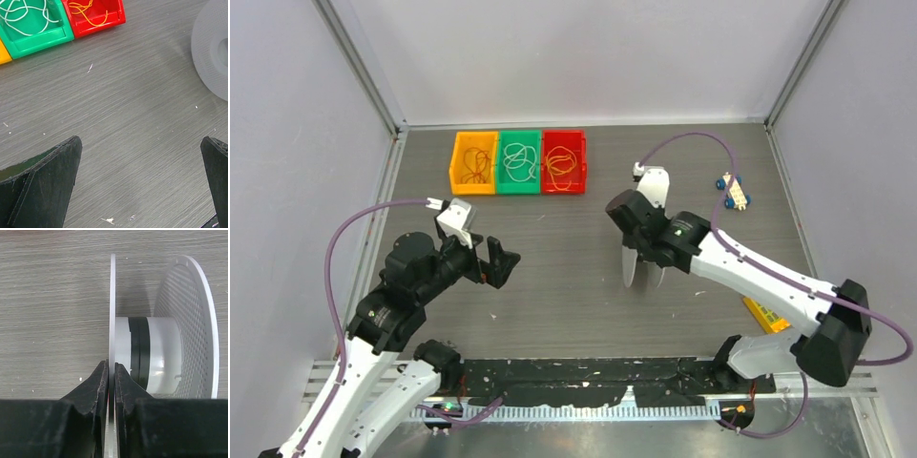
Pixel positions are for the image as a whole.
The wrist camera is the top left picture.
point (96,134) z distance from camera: 15.6 inches.
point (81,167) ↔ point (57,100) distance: 5.4 inches.
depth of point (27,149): 15.1 inches.
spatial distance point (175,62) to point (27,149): 13.7 inches.
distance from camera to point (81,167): 14.7 inches.
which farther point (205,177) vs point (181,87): Point (181,87).
